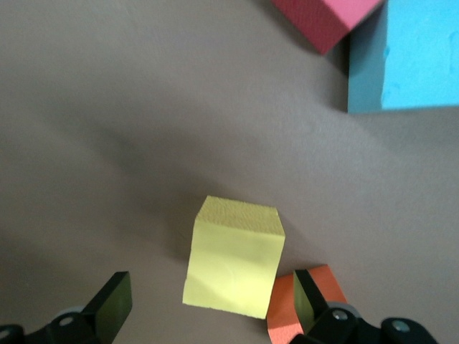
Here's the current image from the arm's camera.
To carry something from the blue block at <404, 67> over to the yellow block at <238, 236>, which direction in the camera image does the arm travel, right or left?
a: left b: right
a: left
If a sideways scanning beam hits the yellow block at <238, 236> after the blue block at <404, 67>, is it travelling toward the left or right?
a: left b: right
a: left
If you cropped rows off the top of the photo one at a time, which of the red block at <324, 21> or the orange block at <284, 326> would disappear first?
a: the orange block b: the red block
b: the red block
